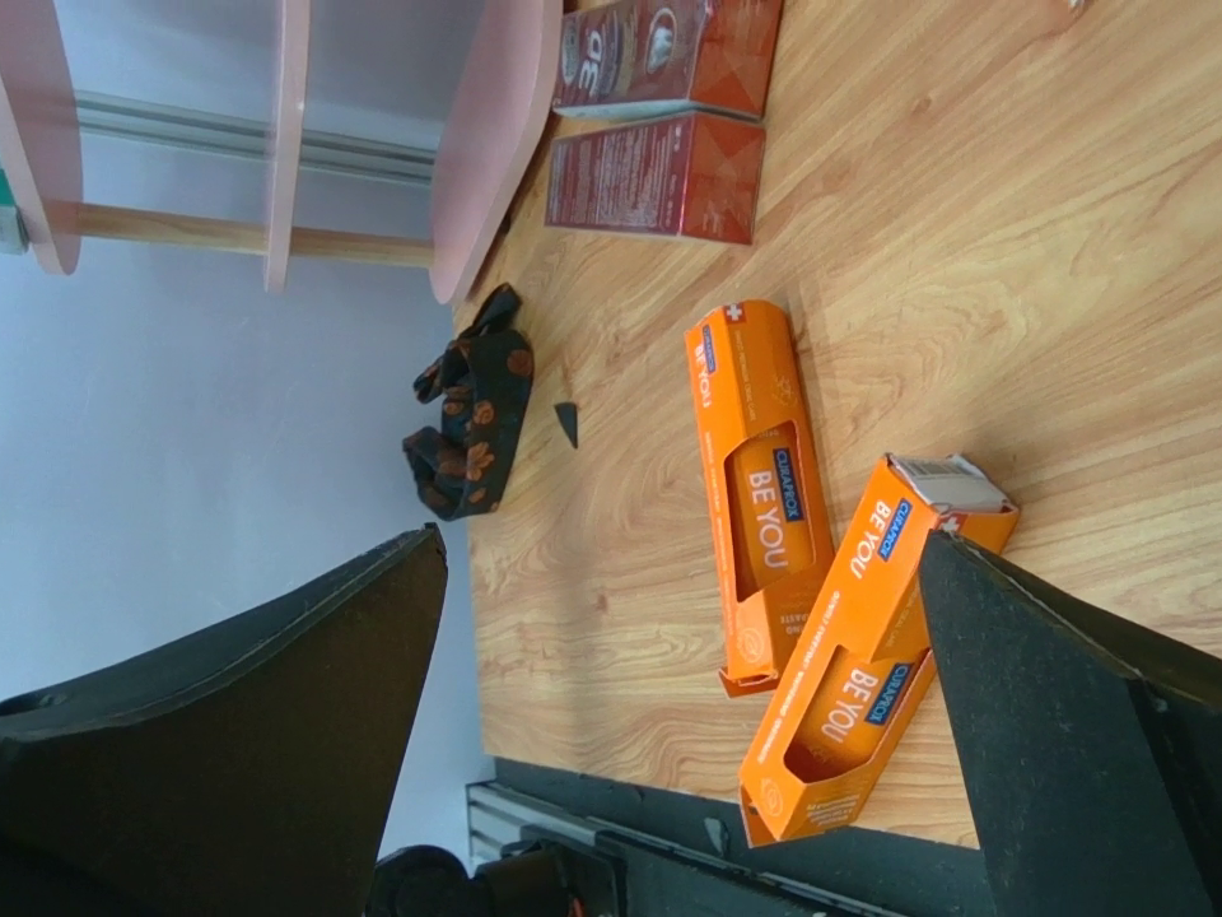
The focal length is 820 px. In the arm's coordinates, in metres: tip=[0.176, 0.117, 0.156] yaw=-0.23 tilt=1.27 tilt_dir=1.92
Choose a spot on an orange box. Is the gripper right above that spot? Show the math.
Orange box: at (858, 676)
Going straight down, the gripper lands at: (1163, 527)
Offset right in the picture ≈ -0.096 m
Offset up in the picture ≈ -0.055 m
Picture right, in the arm's axes = (cos(yaw), sin(yaw)) = (cos(-0.23), sin(-0.23)) = (0.974, -0.228)
Picture up, in the arm's axes = (-sin(yaw), cos(yaw)) = (0.228, 0.974)
Move = offset right * picture right + offset up * picture up = -0.096 * (0.974, -0.228) + (-0.055) * (0.228, 0.974) = (-0.106, -0.032) m
Target = tip + move = (0.176, 0.117) + (-0.106, -0.032) = (0.070, 0.085) m
Distance to move = sqrt((-0.106)^2 + (-0.032)^2) = 0.111 m
Lined up (within 0.02 m)? 0.111 >= 0.02, so no
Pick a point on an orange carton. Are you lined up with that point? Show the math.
Orange carton: at (768, 504)
Going straight down, the gripper lands at: (1163, 527)
Offset right in the picture ≈ -0.154 m
Offset up in the picture ≈ 0.005 m
Picture right, in the arm's axes = (cos(yaw), sin(yaw)) = (cos(-0.23), sin(-0.23)) = (0.974, -0.228)
Picture up, in the arm's axes = (-sin(yaw), cos(yaw)) = (0.228, 0.974)
Move = offset right * picture right + offset up * picture up = -0.154 * (0.974, -0.228) + 0.005 * (0.228, 0.974) = (-0.149, 0.040) m
Target = tip + move = (0.176, 0.117) + (-0.149, 0.040) = (0.027, 0.157) m
Distance to move = sqrt((-0.149)^2 + 0.040^2) = 0.154 m
Lined up (within 0.02 m)? 0.154 >= 0.02, so no
